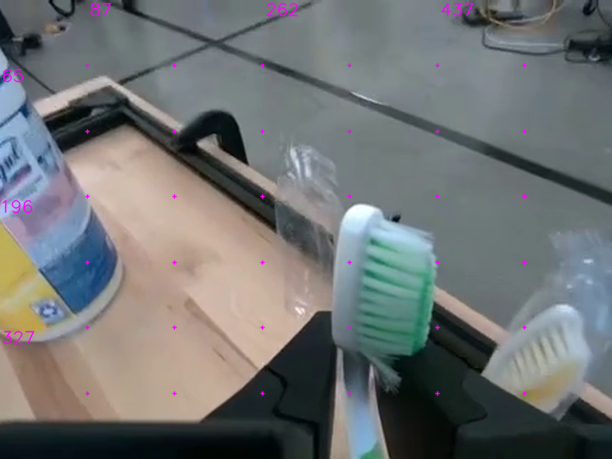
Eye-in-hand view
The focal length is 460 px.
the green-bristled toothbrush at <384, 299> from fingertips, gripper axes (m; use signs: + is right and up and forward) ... 0.00, 0.02, -0.02
